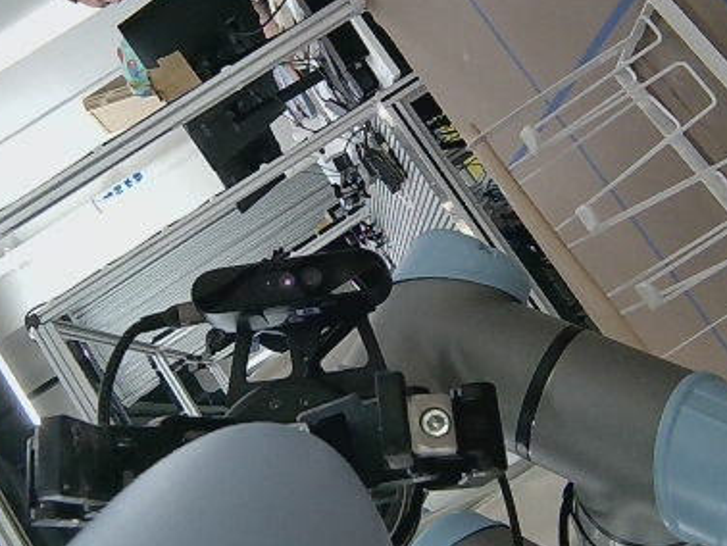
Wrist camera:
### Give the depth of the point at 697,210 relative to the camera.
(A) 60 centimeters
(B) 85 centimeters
(B)

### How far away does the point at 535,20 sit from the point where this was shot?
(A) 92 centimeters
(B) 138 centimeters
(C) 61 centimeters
(A)

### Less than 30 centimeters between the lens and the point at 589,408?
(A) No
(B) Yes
(A)

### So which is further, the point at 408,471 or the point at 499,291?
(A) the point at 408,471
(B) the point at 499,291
(B)

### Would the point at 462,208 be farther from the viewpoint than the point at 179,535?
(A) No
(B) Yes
(B)

